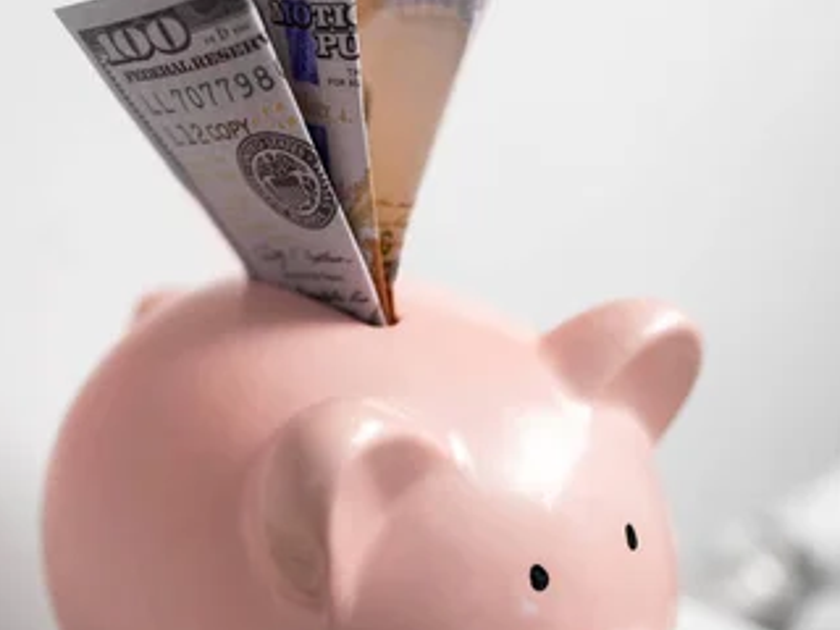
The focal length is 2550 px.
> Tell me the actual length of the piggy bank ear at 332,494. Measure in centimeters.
About 2.9 centimeters.
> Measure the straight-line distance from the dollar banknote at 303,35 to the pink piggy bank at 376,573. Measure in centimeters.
About 8.1 centimeters.
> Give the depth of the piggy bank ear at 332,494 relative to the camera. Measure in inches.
About 14.3 inches.
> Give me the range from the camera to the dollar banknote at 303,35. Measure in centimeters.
About 37.9 centimeters.
